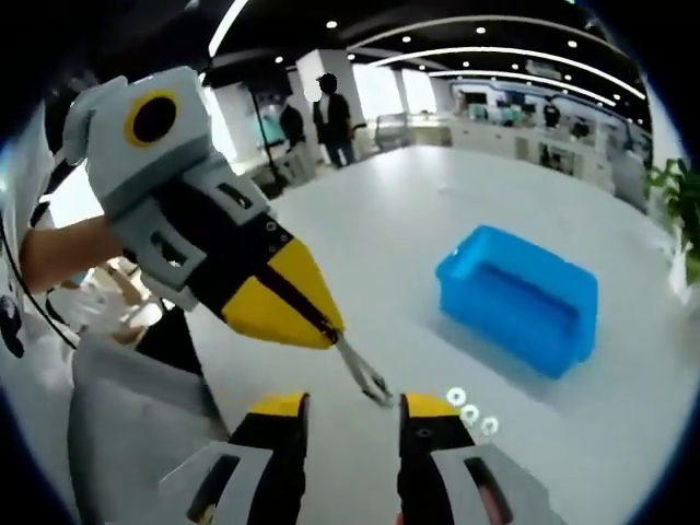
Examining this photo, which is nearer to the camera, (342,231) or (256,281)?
(256,281)

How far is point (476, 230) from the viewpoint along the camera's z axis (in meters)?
0.248

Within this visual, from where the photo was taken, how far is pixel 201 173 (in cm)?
9.9

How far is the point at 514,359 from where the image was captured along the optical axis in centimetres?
17.3

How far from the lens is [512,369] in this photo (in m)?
0.167

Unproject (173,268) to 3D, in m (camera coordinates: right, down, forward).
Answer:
(-0.078, -0.004, 0.078)

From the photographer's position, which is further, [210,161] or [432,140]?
[432,140]

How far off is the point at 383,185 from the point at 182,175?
21.59 inches

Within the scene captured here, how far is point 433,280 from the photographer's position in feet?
0.912

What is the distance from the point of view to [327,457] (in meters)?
0.145

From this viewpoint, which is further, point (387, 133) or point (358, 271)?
point (387, 133)

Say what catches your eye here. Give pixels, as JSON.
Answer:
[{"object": "container", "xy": [514, 317]}]

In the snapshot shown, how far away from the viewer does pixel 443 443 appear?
0.061 m

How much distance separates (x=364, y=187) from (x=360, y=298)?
404mm

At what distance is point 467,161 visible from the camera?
68.0 centimetres

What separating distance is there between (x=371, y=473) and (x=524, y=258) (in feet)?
0.884

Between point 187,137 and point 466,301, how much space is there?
0.792 feet

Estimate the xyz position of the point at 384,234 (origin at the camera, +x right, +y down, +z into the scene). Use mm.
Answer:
(52, -73, 381)
